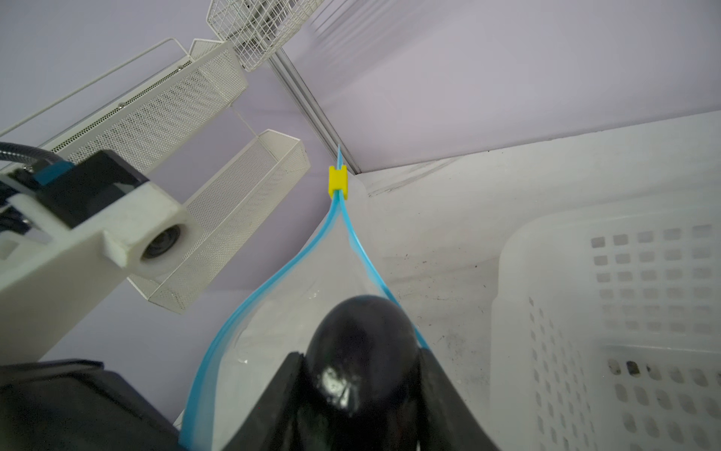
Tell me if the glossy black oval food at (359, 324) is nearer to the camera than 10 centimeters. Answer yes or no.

yes

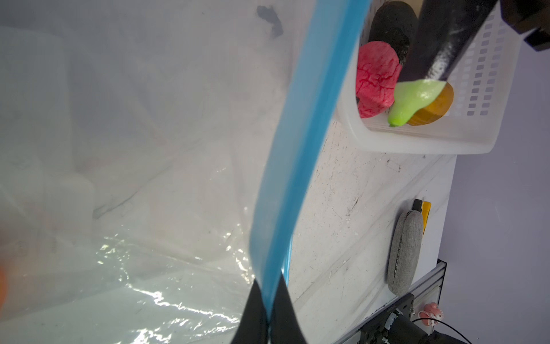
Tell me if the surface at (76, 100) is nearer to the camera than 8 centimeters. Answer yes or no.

no

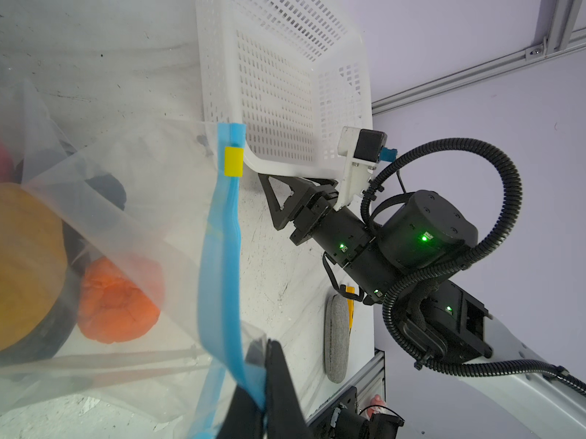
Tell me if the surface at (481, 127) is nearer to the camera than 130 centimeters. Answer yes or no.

yes

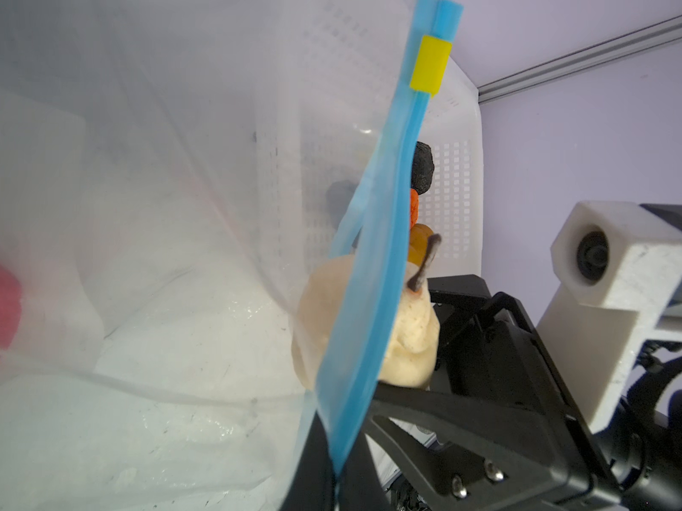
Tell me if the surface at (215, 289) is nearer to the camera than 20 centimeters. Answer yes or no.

no

